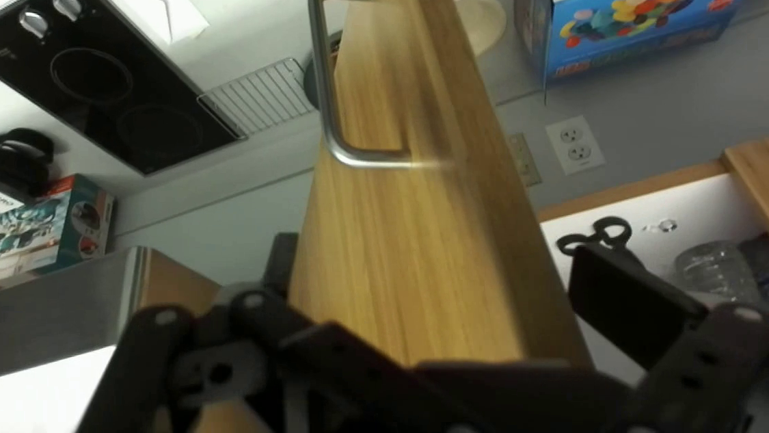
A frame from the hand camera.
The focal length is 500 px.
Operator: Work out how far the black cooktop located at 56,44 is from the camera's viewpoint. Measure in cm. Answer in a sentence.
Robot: The range from the camera to the black cooktop located at 56,44 is 89.2 centimeters.
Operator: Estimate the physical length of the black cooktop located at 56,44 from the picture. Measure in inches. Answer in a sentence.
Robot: In the real world, the longest dimension of the black cooktop located at 56,44 is about 18.5 inches.
